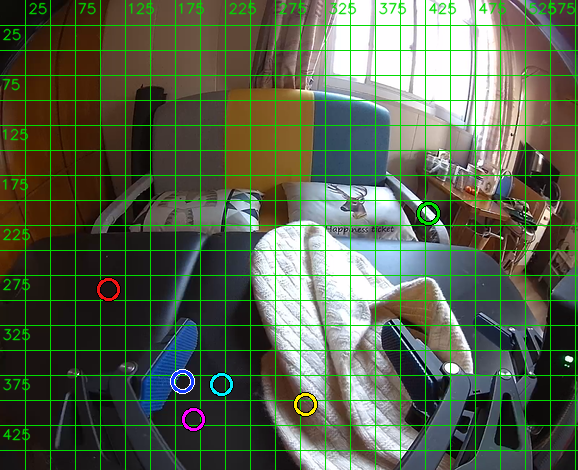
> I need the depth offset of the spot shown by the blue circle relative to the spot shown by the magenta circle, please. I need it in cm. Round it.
approx. 4 centimetres
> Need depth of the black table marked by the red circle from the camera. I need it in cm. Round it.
approx. 34 centimetres
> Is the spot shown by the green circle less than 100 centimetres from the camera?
yes
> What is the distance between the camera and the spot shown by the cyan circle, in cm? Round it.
approx. 24 centimetres
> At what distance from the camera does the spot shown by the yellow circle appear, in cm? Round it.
approx. 19 centimetres
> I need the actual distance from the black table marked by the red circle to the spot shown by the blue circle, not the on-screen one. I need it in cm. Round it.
approx. 27 centimetres
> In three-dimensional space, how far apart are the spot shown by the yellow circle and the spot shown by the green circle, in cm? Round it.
approx. 78 centimetres
